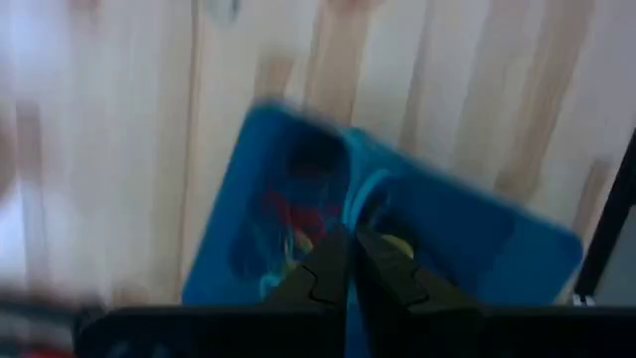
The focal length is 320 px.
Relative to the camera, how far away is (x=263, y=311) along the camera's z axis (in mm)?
34

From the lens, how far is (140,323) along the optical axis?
0.03m

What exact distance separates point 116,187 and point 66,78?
0.348ft

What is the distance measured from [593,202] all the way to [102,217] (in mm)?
454

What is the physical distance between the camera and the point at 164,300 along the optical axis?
0.33 meters

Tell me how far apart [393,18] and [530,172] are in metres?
0.17

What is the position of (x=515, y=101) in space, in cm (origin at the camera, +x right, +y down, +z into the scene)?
(16.1, -6.6, 26.4)

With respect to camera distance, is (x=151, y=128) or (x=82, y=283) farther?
(x=82, y=283)

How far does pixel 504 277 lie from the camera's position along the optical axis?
0.908 ft

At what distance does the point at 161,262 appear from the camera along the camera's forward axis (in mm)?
320

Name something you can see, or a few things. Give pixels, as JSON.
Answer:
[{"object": "pale blue rubber band", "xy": [357, 201]}]

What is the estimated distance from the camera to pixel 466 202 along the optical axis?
28.4 cm

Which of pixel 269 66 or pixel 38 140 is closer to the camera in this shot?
pixel 269 66

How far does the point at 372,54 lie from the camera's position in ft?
0.87

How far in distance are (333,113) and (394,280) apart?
0.22 metres

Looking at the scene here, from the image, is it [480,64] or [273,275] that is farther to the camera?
[273,275]

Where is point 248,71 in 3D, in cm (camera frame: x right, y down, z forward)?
(-6.1, -9.4, 27.4)

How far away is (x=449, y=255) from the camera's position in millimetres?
295
